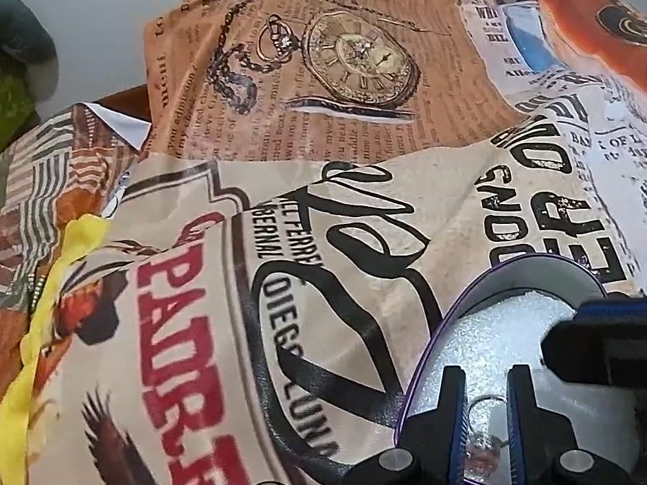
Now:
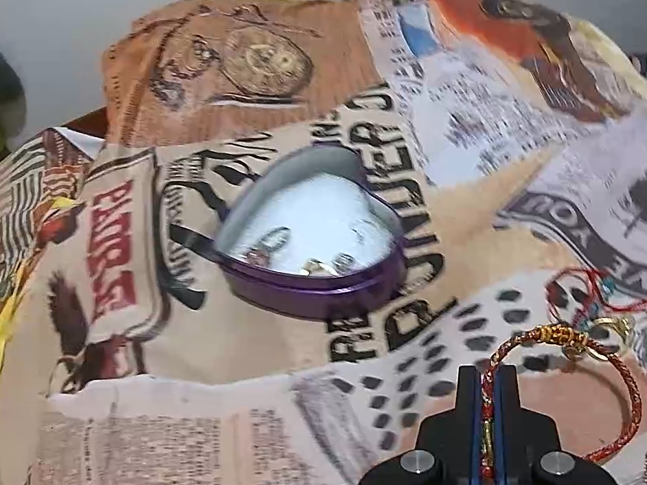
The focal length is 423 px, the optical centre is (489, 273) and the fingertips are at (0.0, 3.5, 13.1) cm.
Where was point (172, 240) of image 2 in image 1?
[289, 380]
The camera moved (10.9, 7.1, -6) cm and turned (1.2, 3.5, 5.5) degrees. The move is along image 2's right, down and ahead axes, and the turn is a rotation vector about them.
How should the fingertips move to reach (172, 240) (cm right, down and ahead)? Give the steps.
Same point in image 1: (289, 380)
Lens distortion: too large to triangulate
Estimated depth ≈ 20.0 cm
Right of the camera ≈ -19.0 cm
Down from the camera ≈ -1.9 cm
Offset = (right, down, depth) - fingertips = (-19.0, -1.9, 20.0) - (0.0, 3.5, 13.1) = (-19.0, -5.4, 6.9) cm
If I closed now, would that point be between the fingertips? no
